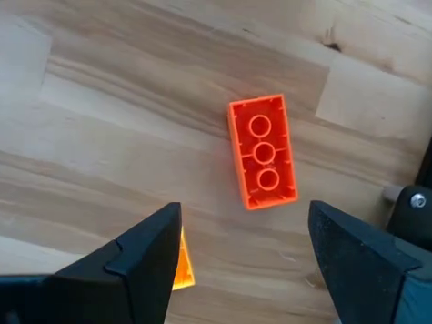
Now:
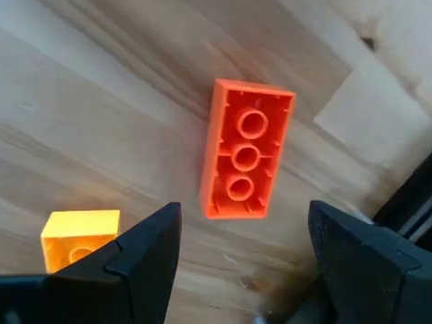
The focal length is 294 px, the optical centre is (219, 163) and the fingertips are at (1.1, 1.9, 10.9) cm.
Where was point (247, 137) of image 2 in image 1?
[259, 137]
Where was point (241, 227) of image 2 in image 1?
[285, 222]
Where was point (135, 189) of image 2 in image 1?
[191, 207]
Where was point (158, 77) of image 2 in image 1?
[189, 119]
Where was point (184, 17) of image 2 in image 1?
[194, 73]
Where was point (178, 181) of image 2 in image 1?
[223, 192]
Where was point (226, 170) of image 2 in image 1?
[252, 168]
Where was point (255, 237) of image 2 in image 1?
[303, 231]
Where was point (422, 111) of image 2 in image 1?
[409, 82]
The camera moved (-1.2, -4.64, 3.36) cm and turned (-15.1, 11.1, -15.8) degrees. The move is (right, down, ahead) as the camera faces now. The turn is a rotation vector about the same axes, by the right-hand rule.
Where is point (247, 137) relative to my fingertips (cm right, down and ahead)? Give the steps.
Same point in image 1: (259, 137)
Lens distortion: small
Corrected for the turn = (259, 137) rotated by (15.1, -11.1, 15.8) degrees = (220, 61)
Shift in y = 61 - 137 = -76 px
Pixels from centre = 61 - 163 = -102 px
Depth = (focal length * move down - pixels from centre * move ahead) / shift = (294 * (-4.64) - (-102) * 3.36) / (-76) = (-1364.16 - (-342.72)) / (-76) = -1021.44 / (-76) = 13.4 cm
Right of the camera = (x - centre x) * depth / focal length = (247 - 219) * 13.4 / 294 = 1.3 cm
Down from the camera = (y - centre y) * depth / focal length = (137 - 163) * 13.4 / 294 = -1.2 cm
From the fingertips = (right, down, depth) - fingertips = (1.3, -1.2, 13.4) - (1.1, 1.9, 10.9) = (0.2, -3.1, 2.5) cm
Would the fingertips close on that exact spot? no
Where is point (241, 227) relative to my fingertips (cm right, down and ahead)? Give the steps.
Same point in image 1: (285, 222)
Lens distortion: small
Corrected for the turn = (285, 222) rotated by (15.1, -11.1, 15.8) degrees = (219, 151)
Shift in y = 151 - 227 = -76 px
Pixels from centre = 151 - 163 = -12 px
Depth = (focal length * move down - pixels from centre * move ahead) / shift = (294 * (-4.64) - (-12) * 3.36) / (-76) = (-1364.16 - (-40.32)) / (-76) = -1323.84 / (-76) = 17.4 cm
Right of the camera = (x - centre x) * depth / focal length = (241 - 219) * 17.4 / 294 = 1.3 cm
Down from the camera = (y - centre y) * depth / focal length = (227 - 163) * 17.4 / 294 = 3.8 cm
From the fingertips = (right, down, depth) - fingertips = (1.3, 3.8, 17.4) - (1.1, 1.9, 10.9) = (0.2, 1.9, 6.5) cm
Would the fingertips close on that exact spot? no
